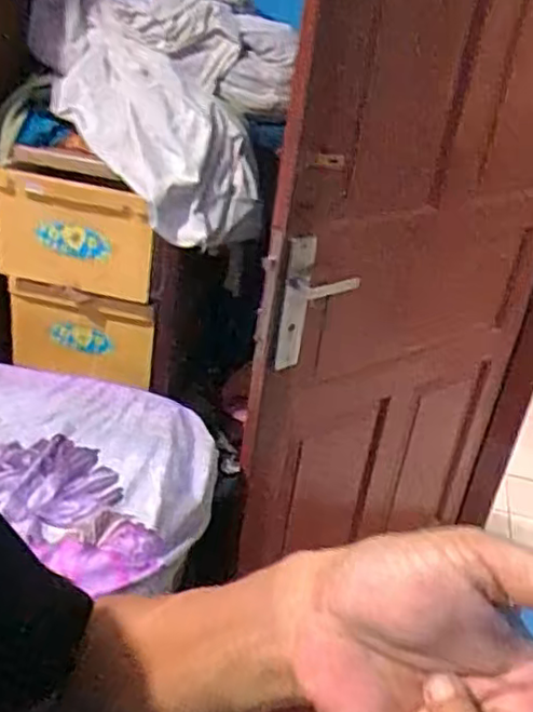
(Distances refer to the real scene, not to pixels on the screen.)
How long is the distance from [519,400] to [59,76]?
1149 mm

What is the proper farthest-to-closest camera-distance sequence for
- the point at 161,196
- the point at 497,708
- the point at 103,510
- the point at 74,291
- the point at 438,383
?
the point at 438,383 > the point at 74,291 > the point at 161,196 > the point at 103,510 > the point at 497,708

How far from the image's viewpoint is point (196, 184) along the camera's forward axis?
114.7 centimetres

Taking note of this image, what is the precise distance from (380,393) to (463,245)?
0.326 meters

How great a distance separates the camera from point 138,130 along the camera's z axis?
120.1 cm

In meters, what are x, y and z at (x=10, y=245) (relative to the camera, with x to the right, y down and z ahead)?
(-0.461, -0.198, 1.275)

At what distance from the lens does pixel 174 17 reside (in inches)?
46.66

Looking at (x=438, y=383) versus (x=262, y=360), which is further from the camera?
(x=438, y=383)

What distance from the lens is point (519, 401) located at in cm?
157.9

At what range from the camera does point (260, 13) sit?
118.2 centimetres

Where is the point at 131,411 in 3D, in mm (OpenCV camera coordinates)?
(-227, 92, 1202)

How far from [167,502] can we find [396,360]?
1.846 feet

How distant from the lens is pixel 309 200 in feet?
3.645

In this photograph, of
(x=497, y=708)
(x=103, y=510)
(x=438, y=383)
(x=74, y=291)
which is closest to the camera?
(x=497, y=708)

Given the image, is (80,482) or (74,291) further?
(74,291)

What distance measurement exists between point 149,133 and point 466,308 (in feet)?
2.304

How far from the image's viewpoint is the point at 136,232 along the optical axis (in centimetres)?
119.8

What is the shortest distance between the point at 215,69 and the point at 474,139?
45.9 cm

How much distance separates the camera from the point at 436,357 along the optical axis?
147.6cm

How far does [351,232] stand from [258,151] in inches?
10.01

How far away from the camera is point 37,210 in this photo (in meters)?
1.219

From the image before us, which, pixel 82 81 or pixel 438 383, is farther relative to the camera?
pixel 438 383

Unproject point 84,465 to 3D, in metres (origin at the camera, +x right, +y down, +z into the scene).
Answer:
(-0.279, 0.167, 1.104)
